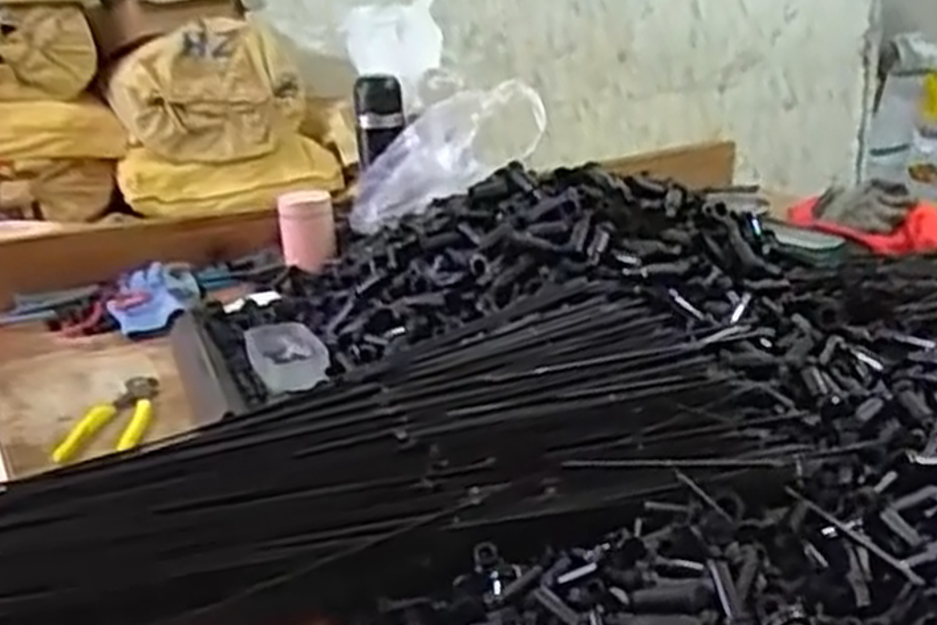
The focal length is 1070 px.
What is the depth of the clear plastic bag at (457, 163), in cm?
129.8
